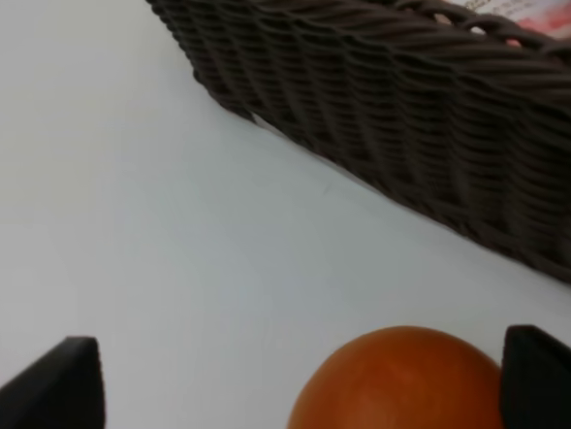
Who is nearer to the camera, the orange-red fruit at pixel (x=399, y=388) or the spot at pixel (x=307, y=169)? Use a full sentence.
Measured from the camera, the closer of the orange-red fruit at pixel (x=399, y=388) and the spot at pixel (x=307, y=169) is the orange-red fruit at pixel (x=399, y=388).
